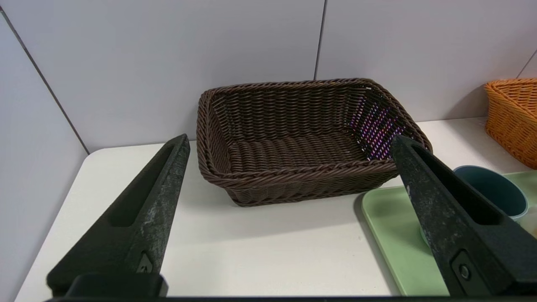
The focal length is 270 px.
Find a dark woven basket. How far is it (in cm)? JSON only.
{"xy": [295, 136], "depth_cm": 48.3}
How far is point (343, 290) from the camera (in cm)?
30.6
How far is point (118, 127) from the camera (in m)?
0.451
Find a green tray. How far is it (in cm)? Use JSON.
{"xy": [387, 206], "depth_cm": 38.5}
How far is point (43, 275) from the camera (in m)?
0.314
